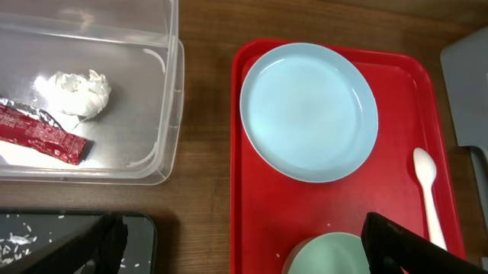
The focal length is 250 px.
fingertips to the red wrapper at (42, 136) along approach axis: 6.3 inches
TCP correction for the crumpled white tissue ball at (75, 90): 7.1 inches to the left / 0.1 inches up
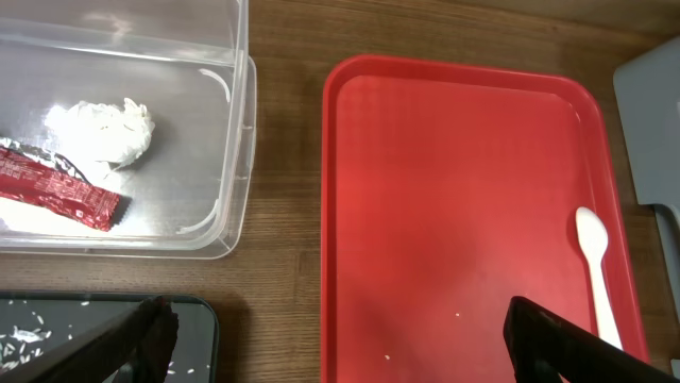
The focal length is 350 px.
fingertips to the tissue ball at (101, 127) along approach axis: 7.2 inches
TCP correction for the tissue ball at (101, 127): 7.1 inches to the left / 0.1 inches up
